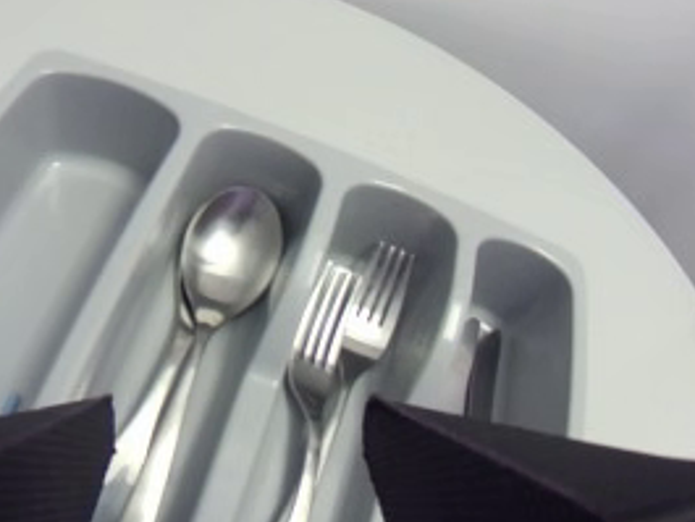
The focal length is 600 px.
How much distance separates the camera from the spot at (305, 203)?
Roughly 258 mm.

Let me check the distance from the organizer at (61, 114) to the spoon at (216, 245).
Roughly 100 mm.

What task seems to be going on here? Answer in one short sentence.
The gripper seems to be sorting cutlery into a divided tray or picking it out.

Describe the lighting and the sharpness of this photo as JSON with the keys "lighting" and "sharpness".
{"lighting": "bright", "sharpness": "slightly soft"}

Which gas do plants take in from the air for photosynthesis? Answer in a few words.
Carbon dioxide

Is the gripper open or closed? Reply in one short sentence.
The gripper is open, with a wide gap between its dark fingers.

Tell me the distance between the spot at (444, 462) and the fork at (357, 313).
Roughly 194 mm.

